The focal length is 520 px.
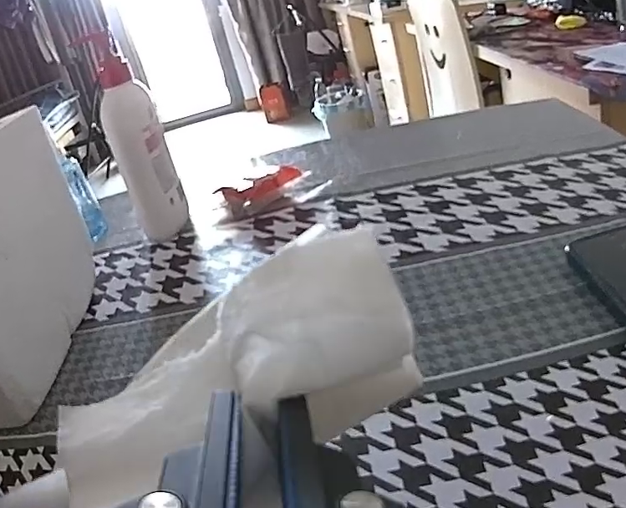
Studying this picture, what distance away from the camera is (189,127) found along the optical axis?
12.639 feet

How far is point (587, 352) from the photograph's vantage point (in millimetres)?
239

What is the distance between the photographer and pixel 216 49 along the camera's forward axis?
3.707 m

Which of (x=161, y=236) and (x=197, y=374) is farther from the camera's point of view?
(x=161, y=236)

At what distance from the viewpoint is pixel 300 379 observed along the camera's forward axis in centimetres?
11.8

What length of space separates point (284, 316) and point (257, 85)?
376.7 cm

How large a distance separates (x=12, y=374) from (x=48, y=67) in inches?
154.63

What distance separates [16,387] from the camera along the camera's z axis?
0.867ft

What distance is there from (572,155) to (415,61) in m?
1.477

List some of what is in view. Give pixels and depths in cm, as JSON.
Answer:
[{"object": "crumpled white tissue", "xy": [307, 325], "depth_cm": 12.8}]

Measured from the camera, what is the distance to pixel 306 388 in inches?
4.64

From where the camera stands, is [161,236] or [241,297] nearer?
[241,297]

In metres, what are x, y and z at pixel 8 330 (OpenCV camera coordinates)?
(-0.184, 0.046, 0.269)

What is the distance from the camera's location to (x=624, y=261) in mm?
272

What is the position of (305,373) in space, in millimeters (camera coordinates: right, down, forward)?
(-2, 28, 119)

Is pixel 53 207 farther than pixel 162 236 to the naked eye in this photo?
No

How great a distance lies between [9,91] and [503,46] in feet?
12.702

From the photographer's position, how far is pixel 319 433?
0.397ft
